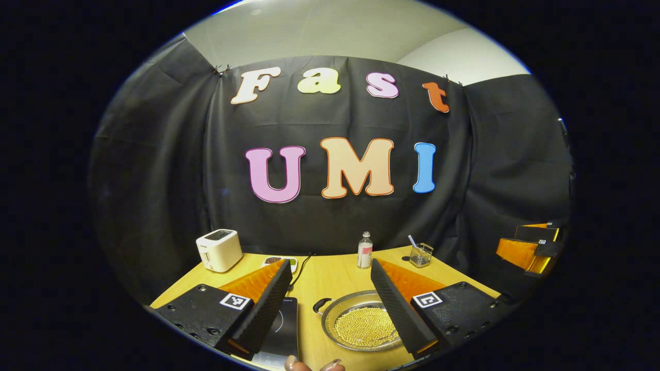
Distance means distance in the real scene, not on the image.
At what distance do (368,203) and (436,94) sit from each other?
877mm

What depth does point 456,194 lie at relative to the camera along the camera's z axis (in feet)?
2.410

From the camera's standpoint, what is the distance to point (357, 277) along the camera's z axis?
21.27 inches

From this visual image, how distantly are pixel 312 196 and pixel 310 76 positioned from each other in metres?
0.724

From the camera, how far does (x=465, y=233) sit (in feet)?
2.305

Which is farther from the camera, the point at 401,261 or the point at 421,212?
the point at 421,212

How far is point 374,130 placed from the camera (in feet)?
2.316

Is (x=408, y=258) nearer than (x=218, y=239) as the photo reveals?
No

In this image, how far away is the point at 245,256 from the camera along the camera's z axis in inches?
26.37

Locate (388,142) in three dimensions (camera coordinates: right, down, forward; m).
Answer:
(0.274, -0.246, 0.716)

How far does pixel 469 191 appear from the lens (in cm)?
68.3

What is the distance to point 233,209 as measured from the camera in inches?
29.43

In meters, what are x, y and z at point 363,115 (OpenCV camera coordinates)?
(0.159, -0.396, 0.702)

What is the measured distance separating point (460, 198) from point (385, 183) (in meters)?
0.498

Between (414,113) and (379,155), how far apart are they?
0.358 meters

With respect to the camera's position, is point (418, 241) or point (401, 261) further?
point (418, 241)

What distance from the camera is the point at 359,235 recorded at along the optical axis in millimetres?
763
